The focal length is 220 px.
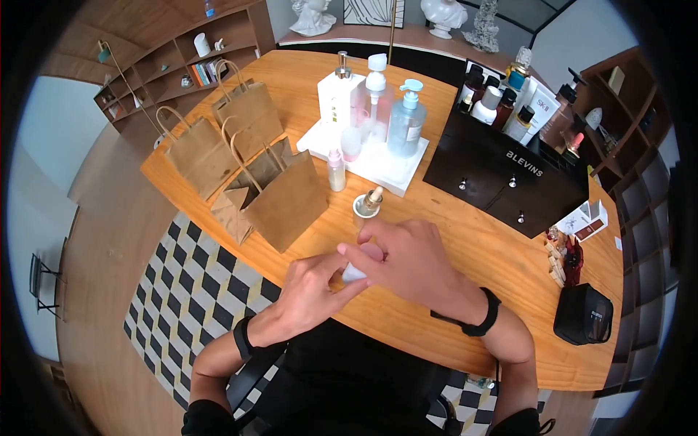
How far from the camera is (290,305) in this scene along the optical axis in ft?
0.821

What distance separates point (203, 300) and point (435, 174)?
4.221ft

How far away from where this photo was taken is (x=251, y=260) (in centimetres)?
37.3

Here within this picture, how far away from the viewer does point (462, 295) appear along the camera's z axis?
0.688ft

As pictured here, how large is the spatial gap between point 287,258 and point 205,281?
1.043m

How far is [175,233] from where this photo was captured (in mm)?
1195

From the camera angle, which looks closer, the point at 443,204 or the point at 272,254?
the point at 272,254

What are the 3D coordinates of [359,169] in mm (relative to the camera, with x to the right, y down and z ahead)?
(27, -96, 435)

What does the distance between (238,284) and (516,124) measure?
1.278 m

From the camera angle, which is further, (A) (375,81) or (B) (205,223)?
(B) (205,223)

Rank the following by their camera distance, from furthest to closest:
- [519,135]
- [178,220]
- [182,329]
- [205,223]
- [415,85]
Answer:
[178,220]
[182,329]
[205,223]
[415,85]
[519,135]

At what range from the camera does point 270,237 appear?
0.322 metres

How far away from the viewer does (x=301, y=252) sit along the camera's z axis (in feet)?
1.247

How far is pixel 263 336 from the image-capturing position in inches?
9.86

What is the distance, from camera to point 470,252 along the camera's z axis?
370 mm

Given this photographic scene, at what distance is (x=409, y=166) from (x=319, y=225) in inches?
8.45

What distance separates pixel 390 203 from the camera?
16.83 inches

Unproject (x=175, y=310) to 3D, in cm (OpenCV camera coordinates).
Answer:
(-105.2, 57.3, 97.8)

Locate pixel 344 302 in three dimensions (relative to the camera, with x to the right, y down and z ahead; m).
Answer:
(-0.002, 0.106, 0.265)

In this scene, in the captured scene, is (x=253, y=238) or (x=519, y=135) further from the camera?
(x=253, y=238)

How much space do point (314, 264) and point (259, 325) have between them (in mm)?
120

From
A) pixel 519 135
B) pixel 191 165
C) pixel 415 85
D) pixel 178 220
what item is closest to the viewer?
pixel 519 135

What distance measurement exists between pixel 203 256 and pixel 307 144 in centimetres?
111.0
